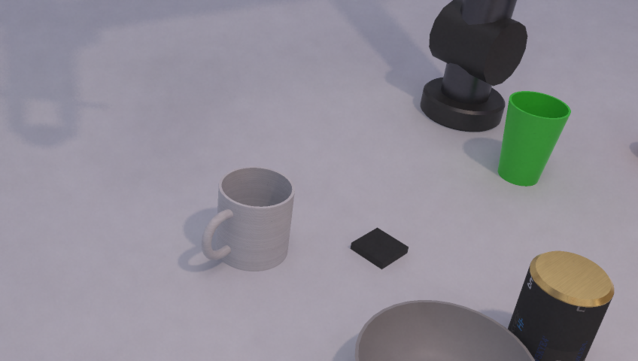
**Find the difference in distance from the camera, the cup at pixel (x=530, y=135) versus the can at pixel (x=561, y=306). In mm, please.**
310 mm

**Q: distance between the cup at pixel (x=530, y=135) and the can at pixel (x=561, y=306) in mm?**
357 mm

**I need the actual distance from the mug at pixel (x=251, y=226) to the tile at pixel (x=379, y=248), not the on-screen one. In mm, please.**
159 mm

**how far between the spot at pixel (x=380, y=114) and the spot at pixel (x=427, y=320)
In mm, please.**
482 mm

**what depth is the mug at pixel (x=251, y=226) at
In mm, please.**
731 mm

